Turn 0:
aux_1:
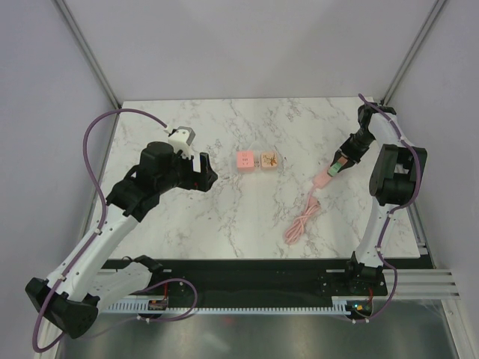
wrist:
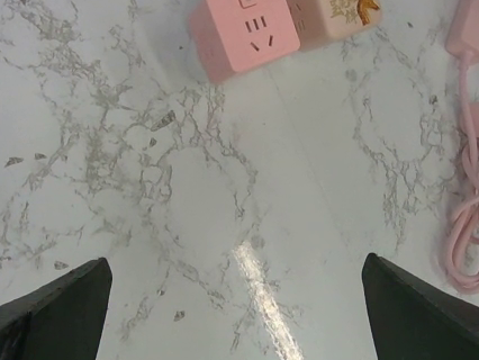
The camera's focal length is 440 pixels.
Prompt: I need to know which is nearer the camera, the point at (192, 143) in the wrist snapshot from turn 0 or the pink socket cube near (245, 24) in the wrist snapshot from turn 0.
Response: The pink socket cube near (245, 24) in the wrist snapshot from turn 0 is closest.

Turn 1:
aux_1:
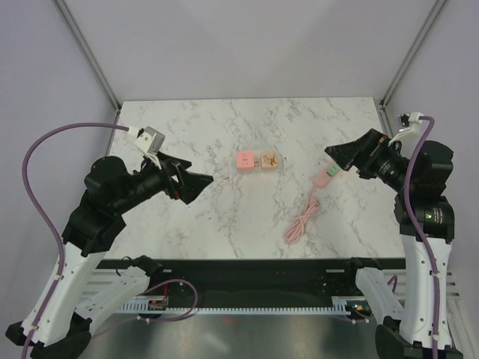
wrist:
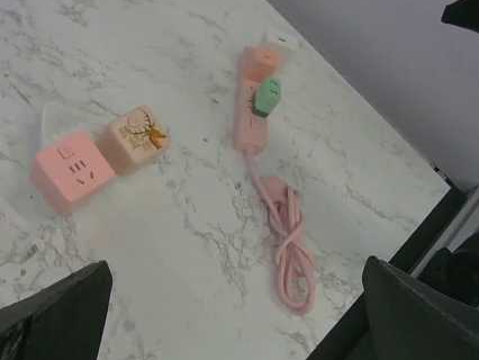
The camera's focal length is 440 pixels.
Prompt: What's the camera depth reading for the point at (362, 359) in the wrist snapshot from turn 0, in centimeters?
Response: 39.6cm, roughly.

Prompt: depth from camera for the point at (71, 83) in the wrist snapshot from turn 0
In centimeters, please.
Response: About 37.8cm.

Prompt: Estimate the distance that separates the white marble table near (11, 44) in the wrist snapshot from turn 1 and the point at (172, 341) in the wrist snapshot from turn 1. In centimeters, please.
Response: Roughly 45.7cm.

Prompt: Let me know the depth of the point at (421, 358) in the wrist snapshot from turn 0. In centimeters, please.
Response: The point at (421, 358) in the wrist snapshot from turn 0 sits about 9.9cm away.

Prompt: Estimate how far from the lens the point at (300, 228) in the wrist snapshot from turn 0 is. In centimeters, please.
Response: I'd estimate 40.5cm.

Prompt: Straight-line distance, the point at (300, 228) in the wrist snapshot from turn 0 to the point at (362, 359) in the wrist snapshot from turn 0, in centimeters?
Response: roughly 13.5cm

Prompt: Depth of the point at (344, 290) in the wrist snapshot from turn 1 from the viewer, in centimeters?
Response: 59.7cm or so.

